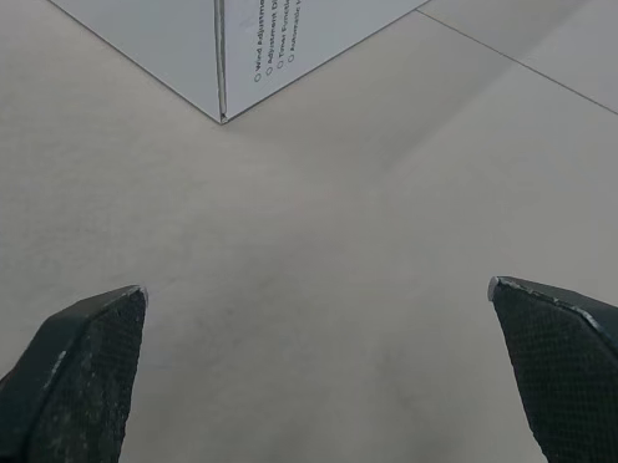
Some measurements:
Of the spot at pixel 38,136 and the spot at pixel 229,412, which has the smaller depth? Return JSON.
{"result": "spot at pixel 229,412"}
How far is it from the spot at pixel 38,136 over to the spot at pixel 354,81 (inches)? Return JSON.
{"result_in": 5.4}
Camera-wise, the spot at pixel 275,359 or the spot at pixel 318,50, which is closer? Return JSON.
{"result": "spot at pixel 275,359"}
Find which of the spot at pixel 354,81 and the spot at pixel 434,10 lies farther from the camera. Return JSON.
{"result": "spot at pixel 434,10"}
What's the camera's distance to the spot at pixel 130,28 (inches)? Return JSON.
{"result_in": 8.0}
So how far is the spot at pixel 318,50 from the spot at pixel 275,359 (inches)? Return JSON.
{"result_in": 5.4}
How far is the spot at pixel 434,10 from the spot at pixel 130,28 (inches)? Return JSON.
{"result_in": 6.4}
